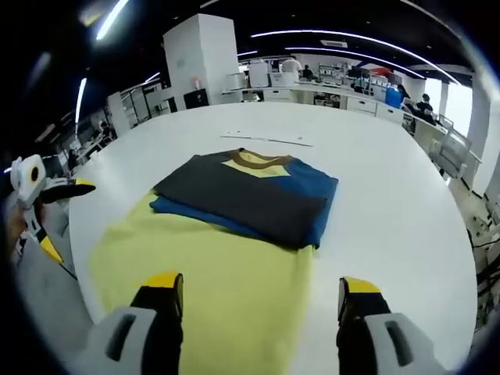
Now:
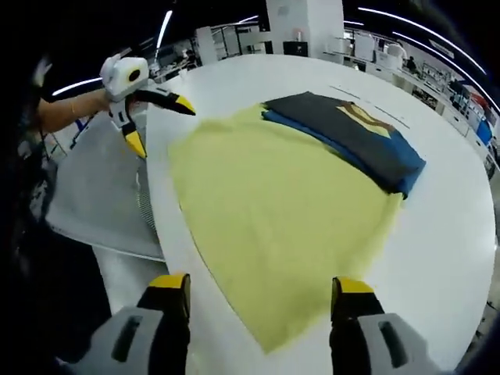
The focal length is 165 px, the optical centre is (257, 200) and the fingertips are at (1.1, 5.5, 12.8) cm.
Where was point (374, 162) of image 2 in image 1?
[269, 224]
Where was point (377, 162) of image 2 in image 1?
[272, 222]
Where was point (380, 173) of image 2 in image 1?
[279, 235]
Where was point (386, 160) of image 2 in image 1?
[285, 210]
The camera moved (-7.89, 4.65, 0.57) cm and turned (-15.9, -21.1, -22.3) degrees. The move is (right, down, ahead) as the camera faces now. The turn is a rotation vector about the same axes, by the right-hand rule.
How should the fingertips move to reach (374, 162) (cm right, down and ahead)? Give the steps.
Match in image 1: (269, 224)
Lens distortion: too large to triangulate
Depth ≈ 19.4 cm
Right of the camera ≈ 17.1 cm
Down from the camera ≈ -5.7 cm
From the fingertips = (right, down, depth) − fingertips = (17.1, -5.7, 19.4) − (1.1, 5.5, 12.8) = (16.0, -11.2, 6.6) cm
Between the fingers? no
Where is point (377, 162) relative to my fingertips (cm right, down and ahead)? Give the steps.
Match in image 1: (272, 222)
Lens distortion: too large to triangulate
Depth ≈ 19.3 cm
Right of the camera ≈ 17.7 cm
Down from the camera ≈ -5.7 cm
From the fingertips = (right, down, depth) − fingertips = (17.7, -5.7, 19.3) − (1.1, 5.5, 12.8) = (16.6, -11.2, 6.5) cm
Between the fingers? no
